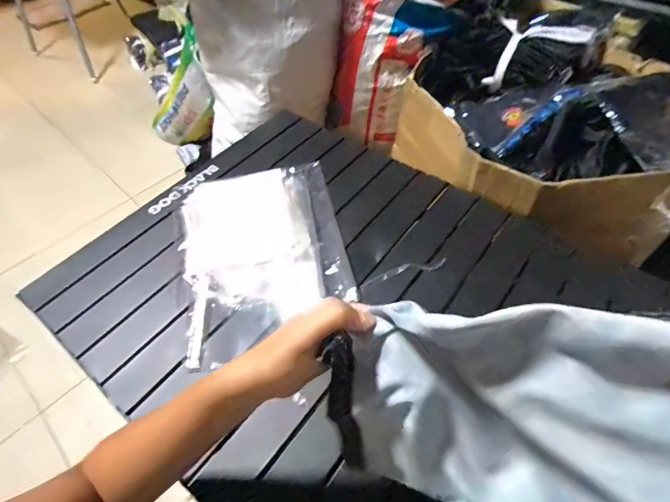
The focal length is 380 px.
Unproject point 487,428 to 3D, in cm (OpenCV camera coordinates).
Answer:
(11.0, 12.7, 27.3)

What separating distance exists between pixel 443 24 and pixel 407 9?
0.10m

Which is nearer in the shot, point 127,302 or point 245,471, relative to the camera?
point 245,471

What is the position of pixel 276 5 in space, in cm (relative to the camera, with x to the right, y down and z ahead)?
(-11.7, -49.1, 75.9)

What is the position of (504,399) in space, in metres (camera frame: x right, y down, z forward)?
(0.105, 0.092, 0.236)

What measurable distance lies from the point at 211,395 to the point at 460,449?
0.626 feet

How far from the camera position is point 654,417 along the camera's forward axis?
194 millimetres

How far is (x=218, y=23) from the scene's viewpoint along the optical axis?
2.752ft

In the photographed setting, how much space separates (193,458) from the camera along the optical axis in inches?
12.73

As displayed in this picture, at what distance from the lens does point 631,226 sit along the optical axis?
2.043 ft

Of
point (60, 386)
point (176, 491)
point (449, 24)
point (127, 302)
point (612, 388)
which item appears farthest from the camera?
point (60, 386)

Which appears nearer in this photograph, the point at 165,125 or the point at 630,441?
the point at 630,441

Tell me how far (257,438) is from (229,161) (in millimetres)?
506

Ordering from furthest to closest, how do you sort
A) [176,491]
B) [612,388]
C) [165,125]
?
[165,125]
[176,491]
[612,388]

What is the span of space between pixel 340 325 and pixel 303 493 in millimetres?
265

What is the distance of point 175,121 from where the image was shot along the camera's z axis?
134.5 centimetres

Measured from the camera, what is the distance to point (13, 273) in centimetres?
123.5

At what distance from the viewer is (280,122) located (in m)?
0.83

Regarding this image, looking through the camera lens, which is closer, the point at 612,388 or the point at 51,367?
the point at 612,388

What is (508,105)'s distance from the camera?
0.81 meters

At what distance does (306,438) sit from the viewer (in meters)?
0.44

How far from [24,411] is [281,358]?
3.330 feet

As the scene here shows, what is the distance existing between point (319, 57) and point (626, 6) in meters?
0.68
